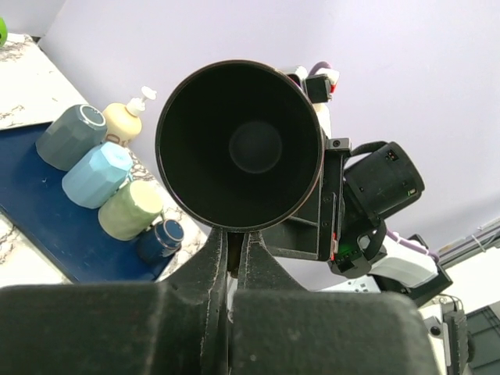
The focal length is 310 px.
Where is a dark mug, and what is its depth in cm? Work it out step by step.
Location: (158, 242)
Edges: (139, 256), (181, 227)
Size in pixels = sqrt((181 - 139)^2 + (256 - 227)^2) = 51 px
Actual size ≈ 9.5 cm
Distance = focal length * actual size / size in pixels = 310 * 9.5 / 51 = 57.7 cm
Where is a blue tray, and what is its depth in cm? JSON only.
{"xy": [65, 230], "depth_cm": 49.3}
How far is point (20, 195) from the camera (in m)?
0.47
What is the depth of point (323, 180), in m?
0.23
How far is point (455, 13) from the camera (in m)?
0.57
